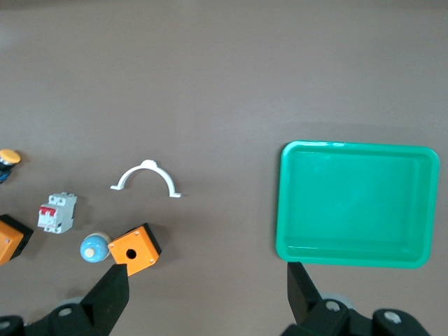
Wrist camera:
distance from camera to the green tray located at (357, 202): 59.8 cm
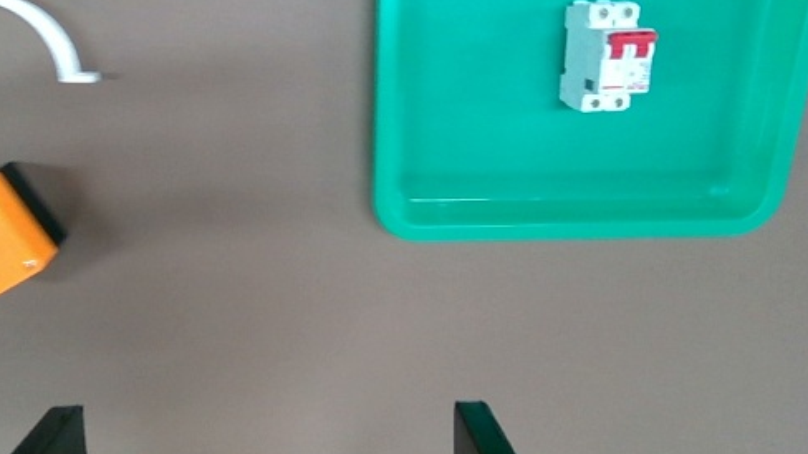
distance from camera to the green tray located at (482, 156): 52.2 cm
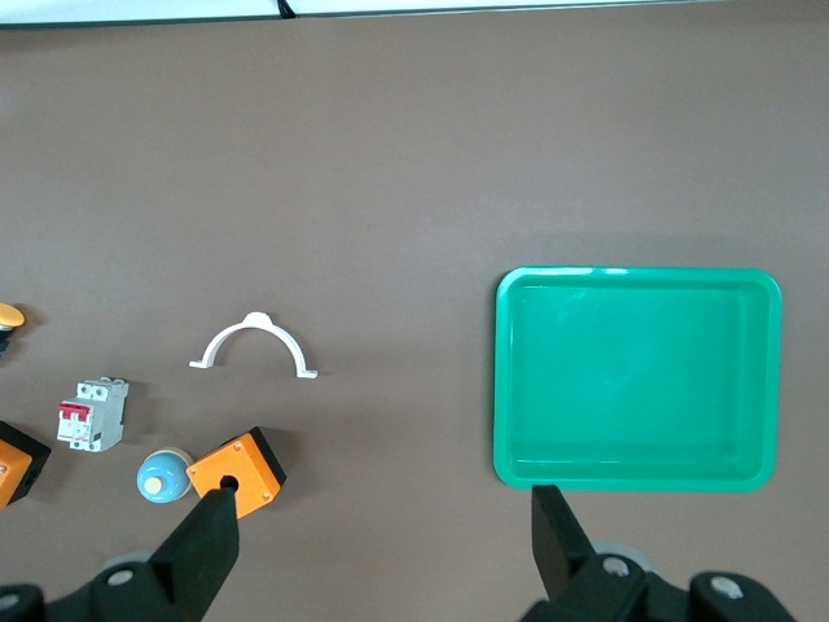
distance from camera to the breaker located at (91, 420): 55.4 cm
